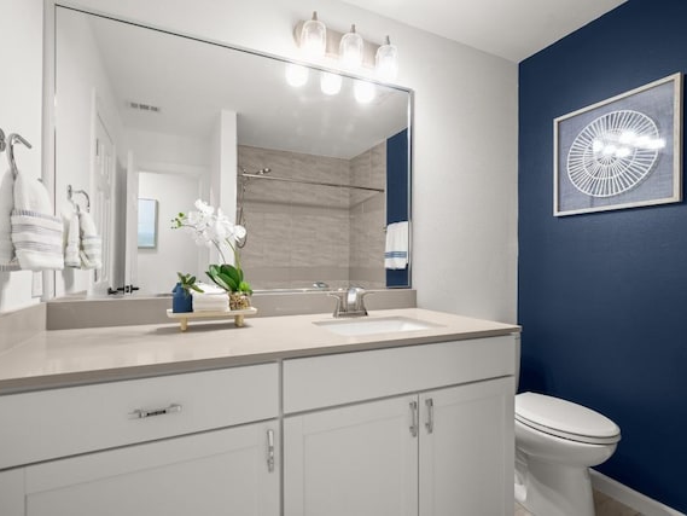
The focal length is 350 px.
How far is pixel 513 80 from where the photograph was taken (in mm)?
2293

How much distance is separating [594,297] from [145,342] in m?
2.08

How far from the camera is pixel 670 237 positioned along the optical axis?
1.59 m

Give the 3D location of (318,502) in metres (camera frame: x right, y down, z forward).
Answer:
(-0.07, 0.70, 1.00)

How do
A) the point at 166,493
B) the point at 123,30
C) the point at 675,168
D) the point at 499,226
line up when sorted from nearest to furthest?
the point at 166,493, the point at 123,30, the point at 675,168, the point at 499,226

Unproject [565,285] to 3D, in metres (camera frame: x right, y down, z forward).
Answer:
(1.24, 0.16, 2.01)

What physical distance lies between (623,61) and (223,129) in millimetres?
1948

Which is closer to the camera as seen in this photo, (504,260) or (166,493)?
(166,493)

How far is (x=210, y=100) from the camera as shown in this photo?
147 cm

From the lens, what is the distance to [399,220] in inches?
73.8

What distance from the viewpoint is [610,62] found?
1.82 meters

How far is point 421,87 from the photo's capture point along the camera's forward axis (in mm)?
1941

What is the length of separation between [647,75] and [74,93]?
2.42 metres

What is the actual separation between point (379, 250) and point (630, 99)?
4.56 ft

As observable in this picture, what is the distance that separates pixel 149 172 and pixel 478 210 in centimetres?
177

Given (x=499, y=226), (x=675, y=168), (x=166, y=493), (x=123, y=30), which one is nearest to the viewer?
(x=166, y=493)

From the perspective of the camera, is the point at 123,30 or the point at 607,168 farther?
the point at 607,168

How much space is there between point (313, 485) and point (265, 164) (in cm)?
123

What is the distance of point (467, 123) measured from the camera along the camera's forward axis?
6.90ft

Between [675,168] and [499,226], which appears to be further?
[499,226]

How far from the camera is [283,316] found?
155 centimetres

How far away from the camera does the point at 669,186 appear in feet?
5.20

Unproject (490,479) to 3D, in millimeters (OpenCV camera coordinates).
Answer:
(540, 815, 1314)
